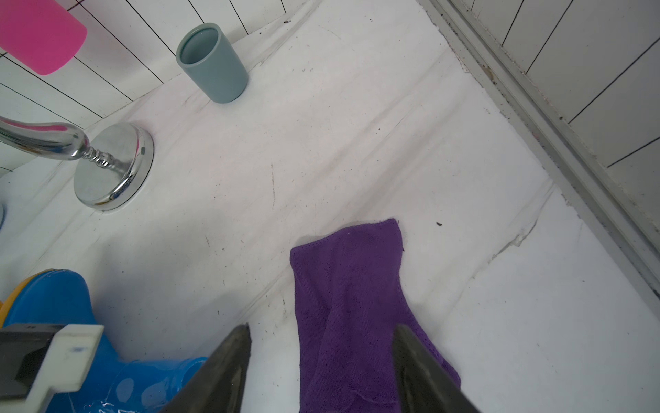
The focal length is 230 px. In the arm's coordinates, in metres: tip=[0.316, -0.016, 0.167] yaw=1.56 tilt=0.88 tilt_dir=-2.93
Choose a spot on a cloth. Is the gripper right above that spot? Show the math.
Cloth: at (350, 304)
Where the gripper would land: (360, 321)
Error right in the picture ~ -0.009 m
Error up in the picture ~ 0.014 m
Picture right, in the arm's axes = (cos(yaw), sin(yaw)) = (cos(1.56), sin(1.56)) = (0.011, 1.000)
Picture up, in the arm's axes = (-sin(yaw), cos(yaw)) = (-1.000, 0.011)
Move = error right * picture right + error up * picture up = -0.009 * (0.011, 1.000) + 0.014 * (-1.000, 0.011) = (-0.014, -0.009) m
New position = tip + move = (0.316, -0.016) + (-0.014, -0.009) = (0.302, -0.025) m
Distance to move = sqrt((-0.014)**2 + (-0.009)**2) = 0.017 m
Lined up (within 0.02 m)? 0.017 < 0.02, so yes
